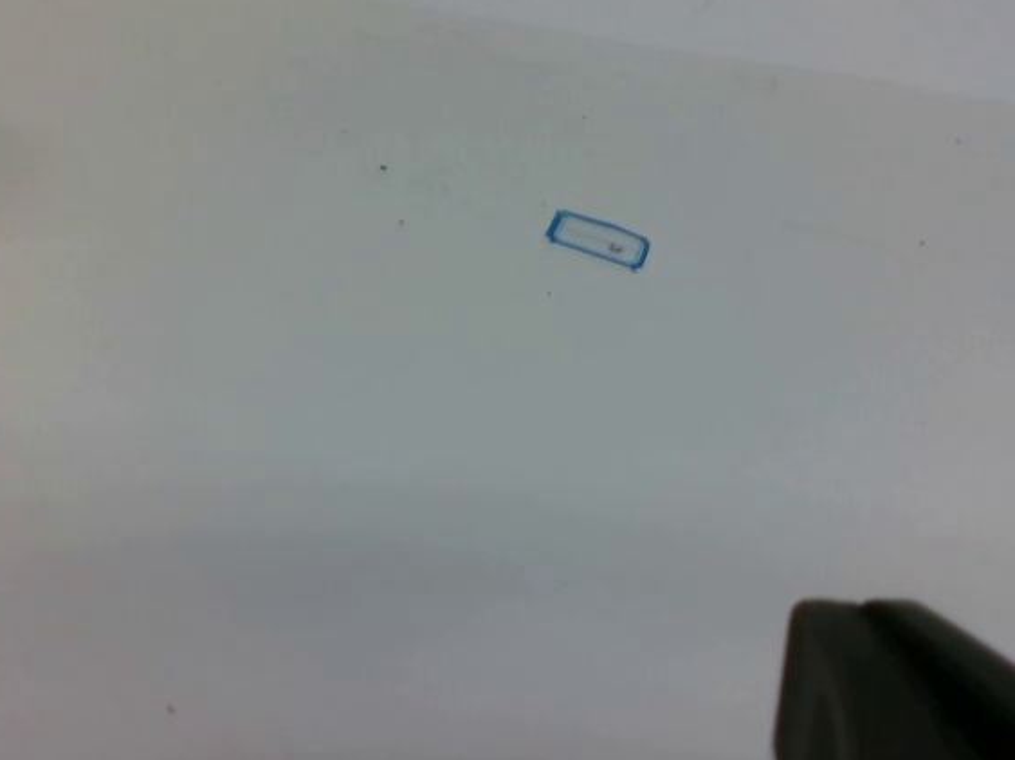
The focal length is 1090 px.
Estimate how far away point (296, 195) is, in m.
0.398
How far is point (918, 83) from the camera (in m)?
0.567
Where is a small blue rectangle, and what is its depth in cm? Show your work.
Location: (601, 238)
Endpoints: (552, 222), (645, 255)
Size in pixels = sqrt((645 - 552)^2 + (255 - 222)^2) = 99 px
Actual size: about 3.8 cm
Depth = focal length * actual size / size in pixels = 1090 * 3.8 / 99 = 41.8 cm
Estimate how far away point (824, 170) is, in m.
0.487
